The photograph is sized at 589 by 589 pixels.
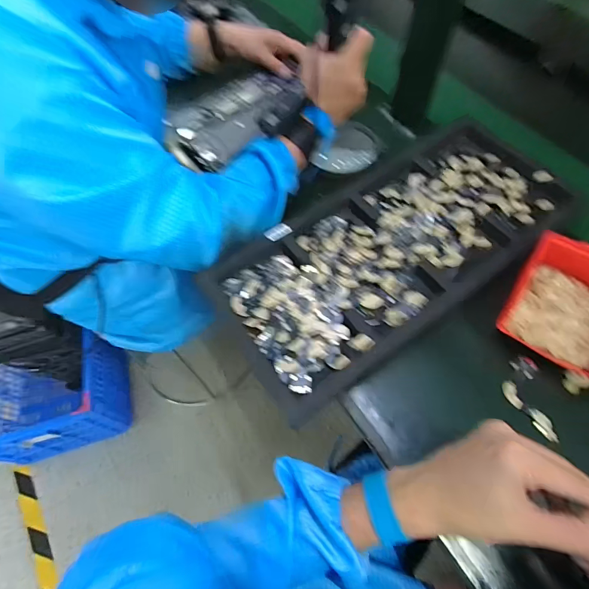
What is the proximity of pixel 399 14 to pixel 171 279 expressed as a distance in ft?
1.632

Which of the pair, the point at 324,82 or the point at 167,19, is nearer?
the point at 324,82

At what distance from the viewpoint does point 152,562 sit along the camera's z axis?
27.1 cm

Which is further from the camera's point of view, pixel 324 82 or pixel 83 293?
pixel 83 293

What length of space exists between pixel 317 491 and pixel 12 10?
449mm

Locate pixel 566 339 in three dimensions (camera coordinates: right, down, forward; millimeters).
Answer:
(301, 50, 407)

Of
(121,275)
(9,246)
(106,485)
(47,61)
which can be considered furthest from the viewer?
(106,485)

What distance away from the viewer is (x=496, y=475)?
25.3 centimetres

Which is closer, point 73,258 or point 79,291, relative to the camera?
point 73,258

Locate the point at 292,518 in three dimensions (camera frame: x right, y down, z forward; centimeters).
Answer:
(-0.2, 18.5, 30.7)

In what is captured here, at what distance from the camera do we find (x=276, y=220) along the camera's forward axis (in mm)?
491

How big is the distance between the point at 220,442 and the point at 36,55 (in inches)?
38.74

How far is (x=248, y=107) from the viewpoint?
24.77 inches

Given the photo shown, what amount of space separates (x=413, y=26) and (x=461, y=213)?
0.267m

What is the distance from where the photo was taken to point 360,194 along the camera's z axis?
52.8 cm

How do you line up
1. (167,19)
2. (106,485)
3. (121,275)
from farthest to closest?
(106,485) > (167,19) > (121,275)

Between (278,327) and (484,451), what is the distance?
0.808 ft

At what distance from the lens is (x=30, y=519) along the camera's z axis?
1.028 metres

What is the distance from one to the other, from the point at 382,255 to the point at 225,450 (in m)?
0.825

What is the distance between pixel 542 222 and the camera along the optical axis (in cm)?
49.3

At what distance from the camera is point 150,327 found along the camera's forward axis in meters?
0.683

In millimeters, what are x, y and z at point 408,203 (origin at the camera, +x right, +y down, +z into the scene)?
(160, -127, 515)

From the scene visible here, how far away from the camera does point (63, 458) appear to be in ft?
3.384
